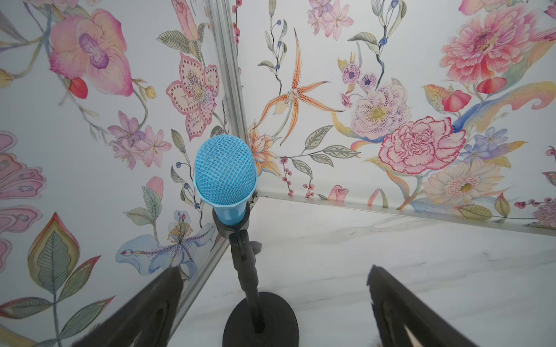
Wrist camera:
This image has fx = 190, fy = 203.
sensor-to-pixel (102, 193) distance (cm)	27.3
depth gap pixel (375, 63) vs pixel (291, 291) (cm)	5.6
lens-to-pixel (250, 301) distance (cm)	24.8
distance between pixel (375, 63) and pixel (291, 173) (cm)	32.9
